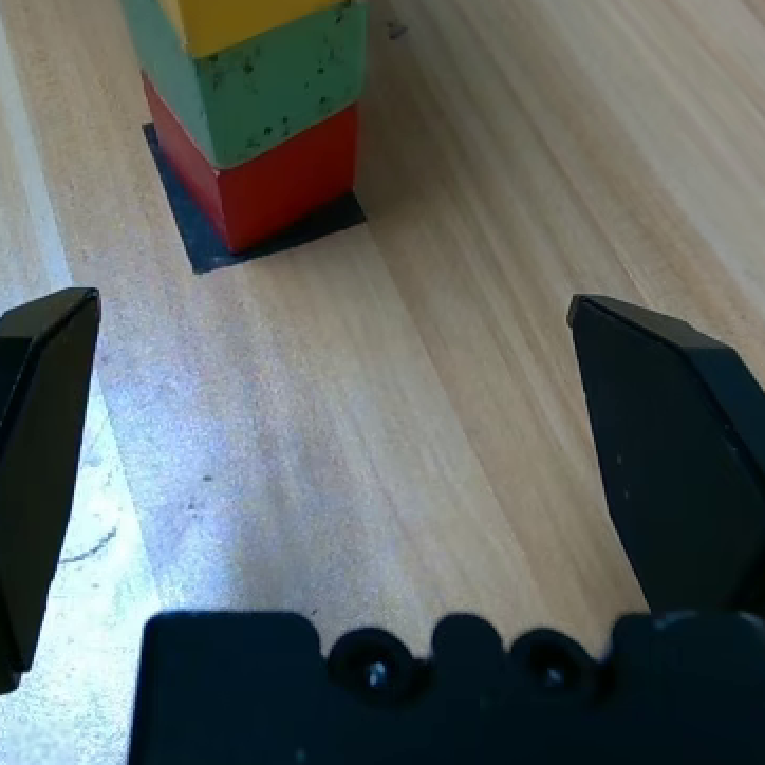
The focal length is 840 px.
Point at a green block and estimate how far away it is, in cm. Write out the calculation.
Position in the image: (265, 89)
Edges: (133, 43), (354, 100)
Size in pixels = √((354 − 133)² + (100 − 43)²) = 228 px
True size ≈ 5.3 cm
Depth = focal length × true size / size in pixels = 840 × 5.3 / 228 = 19.5 cm
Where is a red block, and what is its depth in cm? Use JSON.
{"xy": [256, 197], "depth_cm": 20.9}
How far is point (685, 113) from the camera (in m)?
0.230
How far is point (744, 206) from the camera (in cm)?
21.5
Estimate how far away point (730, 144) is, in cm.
22.4
